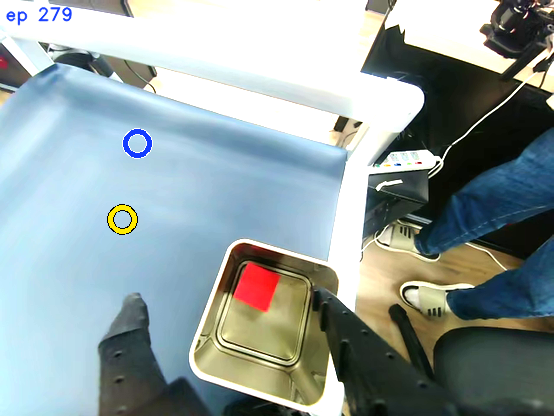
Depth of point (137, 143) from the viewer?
259 mm

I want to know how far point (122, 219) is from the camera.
232 mm

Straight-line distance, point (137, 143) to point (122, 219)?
95 mm

